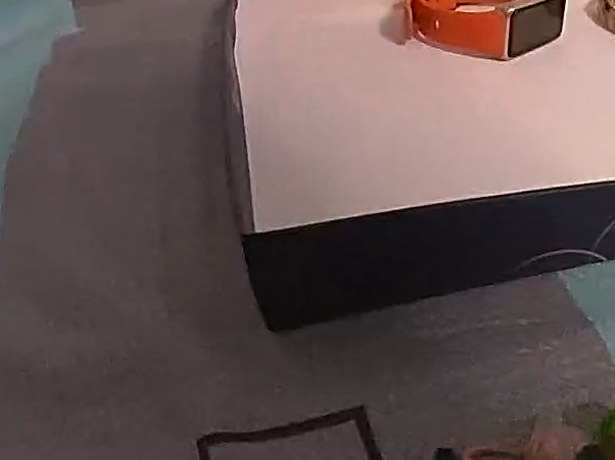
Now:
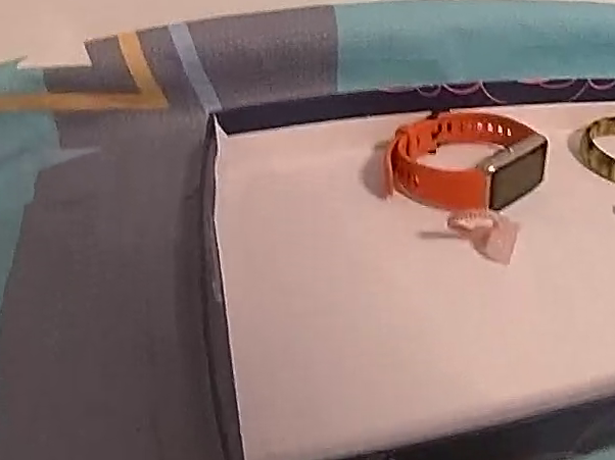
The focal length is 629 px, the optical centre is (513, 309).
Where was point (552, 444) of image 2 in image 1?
[571, 236]
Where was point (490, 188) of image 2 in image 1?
[509, 30]
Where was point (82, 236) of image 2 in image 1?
[98, 85]
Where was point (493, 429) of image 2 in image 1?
[516, 200]
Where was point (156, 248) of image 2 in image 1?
[173, 89]
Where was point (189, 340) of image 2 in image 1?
[203, 160]
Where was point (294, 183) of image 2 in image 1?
[313, 32]
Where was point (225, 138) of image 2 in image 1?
out of view
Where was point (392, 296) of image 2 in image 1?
[411, 119]
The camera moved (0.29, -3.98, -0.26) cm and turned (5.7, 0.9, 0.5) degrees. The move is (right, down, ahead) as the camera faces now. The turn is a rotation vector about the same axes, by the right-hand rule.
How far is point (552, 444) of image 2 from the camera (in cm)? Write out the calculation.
Match in image 1: (571, 236)
Lens distortion: small
Without the rotation = (571, 236) rotated by (-5.7, -0.9, -0.5) degrees = (560, 298)
Shift in y = 298 - 444 = -146 px
Pixels from centre = 298 - 309 = -11 px
Depth = (focal length · move down - pixels from centre · move ahead) / shift = (629 · (-3.98) - (-11) · (-0.26)) / (-146) = (-2503.42 - 2.86) / (-146) = -2506.28 / (-146) = 17.2 cm
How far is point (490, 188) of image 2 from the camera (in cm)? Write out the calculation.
Match in image 1: (509, 30)
Lens distortion: too large to triangulate
Depth ≈ 24.6 cm
